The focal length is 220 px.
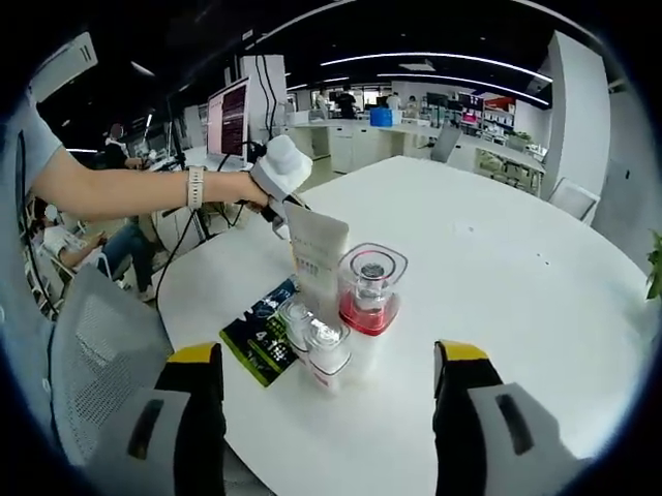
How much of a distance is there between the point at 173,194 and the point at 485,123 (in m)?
5.26

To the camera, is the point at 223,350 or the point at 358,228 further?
the point at 358,228

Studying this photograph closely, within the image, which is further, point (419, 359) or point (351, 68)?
point (351, 68)

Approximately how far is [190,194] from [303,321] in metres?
0.22

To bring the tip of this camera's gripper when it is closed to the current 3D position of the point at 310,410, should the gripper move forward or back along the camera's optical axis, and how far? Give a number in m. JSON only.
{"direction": "forward", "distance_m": 0.056}

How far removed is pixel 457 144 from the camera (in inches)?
65.67

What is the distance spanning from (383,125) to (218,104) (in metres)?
2.33

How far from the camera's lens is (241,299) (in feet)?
1.06

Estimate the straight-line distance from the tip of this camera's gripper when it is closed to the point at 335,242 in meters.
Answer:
0.06

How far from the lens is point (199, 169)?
0.24 m

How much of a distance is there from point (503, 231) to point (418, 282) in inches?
12.77

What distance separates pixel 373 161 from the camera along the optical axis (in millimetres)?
2540

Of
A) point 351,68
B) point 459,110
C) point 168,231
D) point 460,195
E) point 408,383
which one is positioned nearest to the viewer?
point 408,383

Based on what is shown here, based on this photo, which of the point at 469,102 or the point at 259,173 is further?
the point at 469,102

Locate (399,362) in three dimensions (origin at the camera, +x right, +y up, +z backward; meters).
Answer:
(0.084, -0.136, -0.223)

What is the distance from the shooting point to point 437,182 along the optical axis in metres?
0.69

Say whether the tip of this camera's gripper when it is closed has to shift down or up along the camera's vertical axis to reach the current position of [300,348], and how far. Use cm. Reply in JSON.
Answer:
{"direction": "down", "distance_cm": 3.0}

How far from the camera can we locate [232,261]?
1.321 feet

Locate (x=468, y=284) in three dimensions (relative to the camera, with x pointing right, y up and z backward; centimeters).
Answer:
(23.2, -6.2, -30.6)

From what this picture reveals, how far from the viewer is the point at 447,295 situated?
296 millimetres

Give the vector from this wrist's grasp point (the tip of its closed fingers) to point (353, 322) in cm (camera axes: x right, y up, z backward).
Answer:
(0.6, 0.4, -1.4)

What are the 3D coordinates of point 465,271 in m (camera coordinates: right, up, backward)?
(0.244, -0.042, -0.331)

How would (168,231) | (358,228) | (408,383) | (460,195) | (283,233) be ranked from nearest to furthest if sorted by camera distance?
(408,383), (283,233), (358,228), (460,195), (168,231)

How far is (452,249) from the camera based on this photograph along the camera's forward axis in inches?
15.10

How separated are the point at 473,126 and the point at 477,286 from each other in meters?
4.66

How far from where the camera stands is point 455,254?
0.37m

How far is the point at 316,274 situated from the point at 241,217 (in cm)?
46.4
